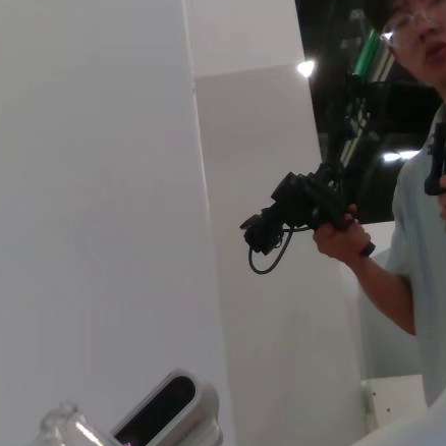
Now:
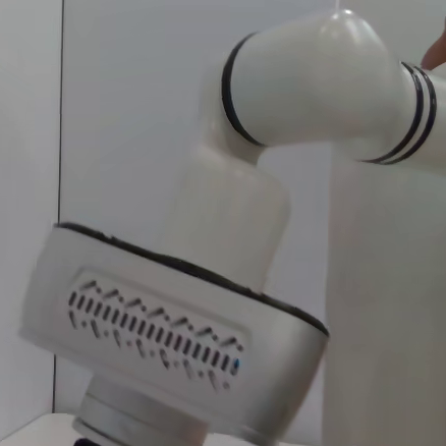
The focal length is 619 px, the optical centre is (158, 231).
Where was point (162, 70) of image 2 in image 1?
[34, 279]
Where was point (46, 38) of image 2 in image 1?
out of view
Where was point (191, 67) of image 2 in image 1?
[66, 273]
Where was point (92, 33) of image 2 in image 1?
out of view
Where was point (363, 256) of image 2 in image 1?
out of view
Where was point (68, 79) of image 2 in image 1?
out of view
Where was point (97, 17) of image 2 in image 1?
out of view
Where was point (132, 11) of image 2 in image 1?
out of view
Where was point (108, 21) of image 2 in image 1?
out of view
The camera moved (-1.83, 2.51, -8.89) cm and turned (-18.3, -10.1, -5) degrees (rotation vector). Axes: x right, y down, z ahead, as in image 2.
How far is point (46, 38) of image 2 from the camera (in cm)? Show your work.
Same point in image 1: out of view, so can't triangulate
Depth by eye ≈ 89.2 cm
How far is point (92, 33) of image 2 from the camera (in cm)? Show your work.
Same point in image 1: out of view, so can't triangulate
Depth by eye ≈ 92.7 cm
